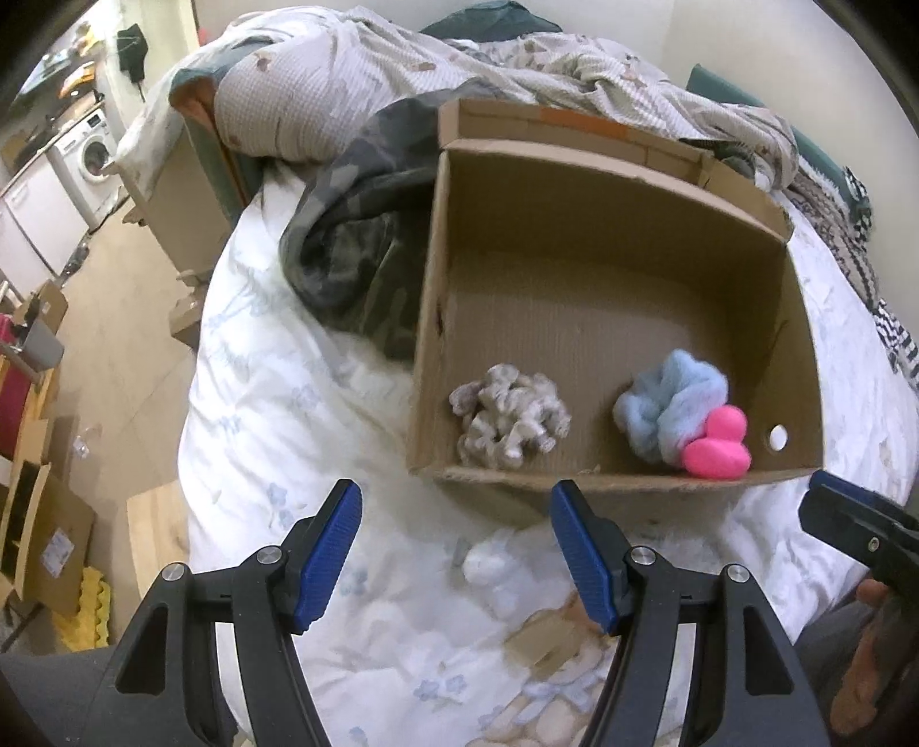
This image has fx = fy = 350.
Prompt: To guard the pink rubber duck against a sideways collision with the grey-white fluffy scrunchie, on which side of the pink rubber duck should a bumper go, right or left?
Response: left

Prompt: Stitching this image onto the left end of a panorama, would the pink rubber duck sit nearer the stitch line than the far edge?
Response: yes

